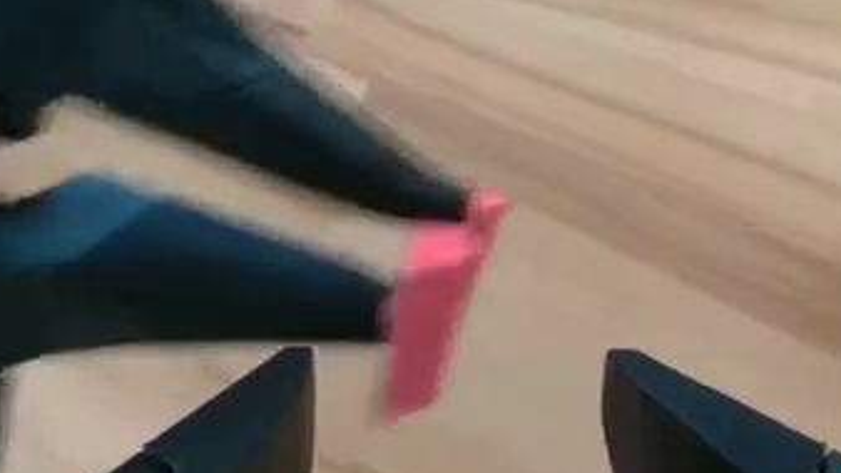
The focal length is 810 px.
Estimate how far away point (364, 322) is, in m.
0.12
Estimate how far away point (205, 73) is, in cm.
10.8
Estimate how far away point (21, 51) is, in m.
0.10
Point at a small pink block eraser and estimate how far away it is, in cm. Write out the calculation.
Location: (444, 260)
Endpoints: (393, 292), (463, 317)
Size in the image = sqrt((463 - 393)^2 + (317 - 292)^2) = 74 px
Actual size: about 1.0 cm
Depth = focal length * actual size / size in the image = 810 * 1.0 / 74 = 10.9 cm
